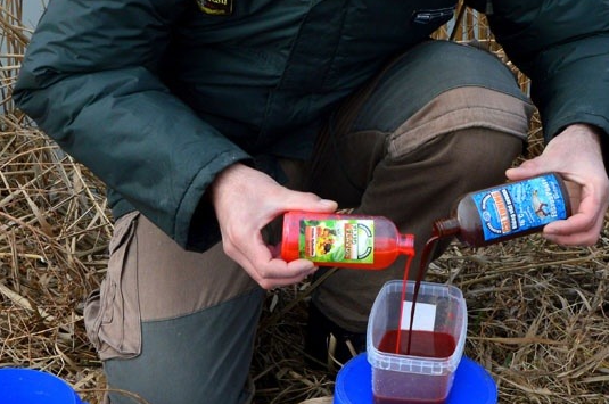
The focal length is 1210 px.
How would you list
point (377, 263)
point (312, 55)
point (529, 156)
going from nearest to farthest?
1. point (377, 263)
2. point (312, 55)
3. point (529, 156)

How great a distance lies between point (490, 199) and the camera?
1.66 m

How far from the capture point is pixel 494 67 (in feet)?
6.91

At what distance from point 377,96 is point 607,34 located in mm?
407

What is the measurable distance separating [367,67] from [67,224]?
2.62 ft

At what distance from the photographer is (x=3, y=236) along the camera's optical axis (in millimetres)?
2436

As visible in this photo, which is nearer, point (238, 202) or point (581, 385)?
point (238, 202)

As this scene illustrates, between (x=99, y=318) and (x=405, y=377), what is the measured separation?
0.62 meters

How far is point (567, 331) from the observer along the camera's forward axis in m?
2.24

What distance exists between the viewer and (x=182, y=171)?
1688mm

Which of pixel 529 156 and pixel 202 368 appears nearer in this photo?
pixel 202 368

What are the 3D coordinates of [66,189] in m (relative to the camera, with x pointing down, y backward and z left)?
(-0.03, -2.63, 0.51)

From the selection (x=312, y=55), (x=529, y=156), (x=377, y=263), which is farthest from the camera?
(x=529, y=156)

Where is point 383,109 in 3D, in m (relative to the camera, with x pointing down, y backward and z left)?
(-0.16, -2.08, -0.14)

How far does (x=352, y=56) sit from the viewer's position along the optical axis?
2.00 meters

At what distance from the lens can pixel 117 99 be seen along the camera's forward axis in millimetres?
1741

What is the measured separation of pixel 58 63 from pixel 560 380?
1032mm

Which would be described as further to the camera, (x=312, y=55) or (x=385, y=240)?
(x=312, y=55)

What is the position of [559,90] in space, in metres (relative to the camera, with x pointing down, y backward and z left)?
(-0.19, -1.98, -0.42)

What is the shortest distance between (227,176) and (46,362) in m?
0.71

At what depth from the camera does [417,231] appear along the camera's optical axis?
2.07 m

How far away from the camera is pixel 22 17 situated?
2.88 m

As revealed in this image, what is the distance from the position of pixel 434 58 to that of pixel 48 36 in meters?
0.67
